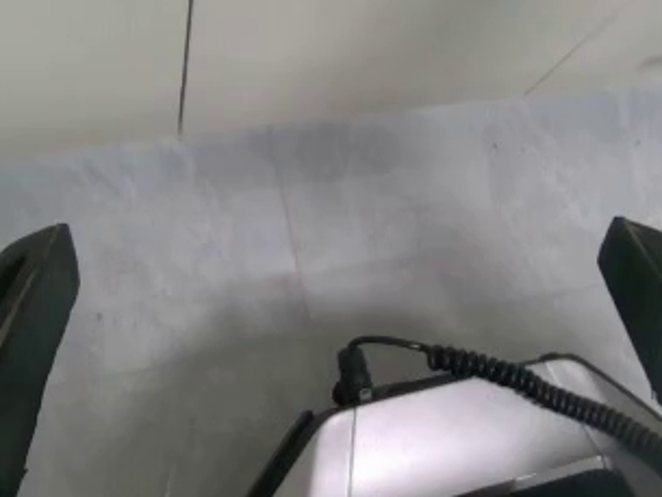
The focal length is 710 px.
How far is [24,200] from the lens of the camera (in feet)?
2.49

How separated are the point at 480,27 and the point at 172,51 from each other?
0.935ft

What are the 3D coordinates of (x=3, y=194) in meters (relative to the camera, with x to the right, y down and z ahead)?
(-0.360, -0.059, 0.754)

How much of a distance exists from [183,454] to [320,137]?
404 mm

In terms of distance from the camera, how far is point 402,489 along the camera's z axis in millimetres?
573

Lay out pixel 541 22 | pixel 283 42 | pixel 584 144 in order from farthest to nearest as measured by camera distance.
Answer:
pixel 584 144, pixel 541 22, pixel 283 42

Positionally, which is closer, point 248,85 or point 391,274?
point 248,85

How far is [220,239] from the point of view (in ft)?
2.65

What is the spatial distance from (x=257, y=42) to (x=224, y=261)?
0.30 meters

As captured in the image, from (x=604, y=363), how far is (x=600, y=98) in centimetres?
36.9

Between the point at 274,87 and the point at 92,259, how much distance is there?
28.4 centimetres

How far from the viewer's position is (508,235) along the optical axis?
902 millimetres

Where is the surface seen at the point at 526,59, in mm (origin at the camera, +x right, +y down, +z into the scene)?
(200, -196, 759)

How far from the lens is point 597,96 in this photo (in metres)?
1.01

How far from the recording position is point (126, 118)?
0.64 m

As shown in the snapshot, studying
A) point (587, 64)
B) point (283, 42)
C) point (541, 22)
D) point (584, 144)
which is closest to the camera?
point (283, 42)

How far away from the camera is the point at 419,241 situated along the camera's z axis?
2.850 ft

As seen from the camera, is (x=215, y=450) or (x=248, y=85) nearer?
(x=248, y=85)

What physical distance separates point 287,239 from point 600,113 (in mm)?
485

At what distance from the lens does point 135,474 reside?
0.72 m

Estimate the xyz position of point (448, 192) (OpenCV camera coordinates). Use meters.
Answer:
(0.141, -0.070, 0.895)

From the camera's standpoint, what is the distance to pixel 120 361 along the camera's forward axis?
74.5 centimetres

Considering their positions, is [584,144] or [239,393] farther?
[584,144]
